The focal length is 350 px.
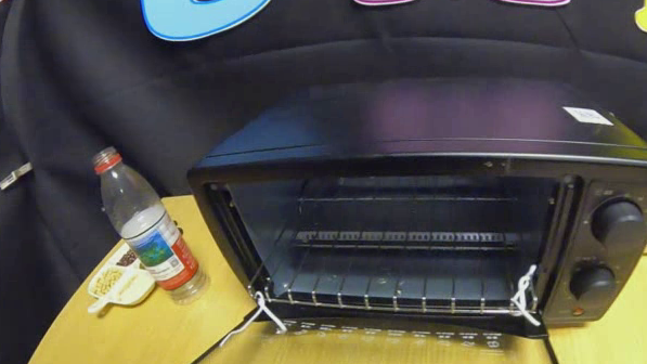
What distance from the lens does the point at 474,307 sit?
247 millimetres

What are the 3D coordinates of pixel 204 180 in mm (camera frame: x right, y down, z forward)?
(-87, -4, 249)

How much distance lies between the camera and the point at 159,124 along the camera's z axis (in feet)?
2.097

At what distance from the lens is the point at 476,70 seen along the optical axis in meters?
0.514

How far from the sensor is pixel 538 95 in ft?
0.885

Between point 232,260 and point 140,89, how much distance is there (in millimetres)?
524

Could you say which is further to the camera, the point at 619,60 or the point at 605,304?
the point at 619,60

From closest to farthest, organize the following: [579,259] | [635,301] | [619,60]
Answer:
[579,259]
[635,301]
[619,60]

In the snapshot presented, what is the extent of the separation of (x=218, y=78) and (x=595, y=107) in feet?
1.837

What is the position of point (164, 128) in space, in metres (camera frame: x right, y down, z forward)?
(-0.315, -0.130, 0.643)

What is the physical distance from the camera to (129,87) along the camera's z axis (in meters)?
0.609

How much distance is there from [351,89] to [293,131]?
0.429ft

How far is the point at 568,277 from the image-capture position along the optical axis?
0.200 m

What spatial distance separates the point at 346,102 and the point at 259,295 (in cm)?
21.4

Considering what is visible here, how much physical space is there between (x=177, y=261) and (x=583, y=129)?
0.417m

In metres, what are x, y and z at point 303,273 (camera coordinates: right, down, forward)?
(-0.021, 0.101, 0.339)

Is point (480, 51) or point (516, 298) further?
point (480, 51)

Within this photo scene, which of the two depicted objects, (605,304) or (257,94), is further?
(257,94)

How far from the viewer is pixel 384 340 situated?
0.914 ft

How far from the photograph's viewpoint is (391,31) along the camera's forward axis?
20.20 inches

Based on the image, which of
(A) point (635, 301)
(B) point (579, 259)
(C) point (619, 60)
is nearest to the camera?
(B) point (579, 259)

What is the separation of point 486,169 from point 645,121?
1.957 ft

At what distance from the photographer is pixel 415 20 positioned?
0.497 m
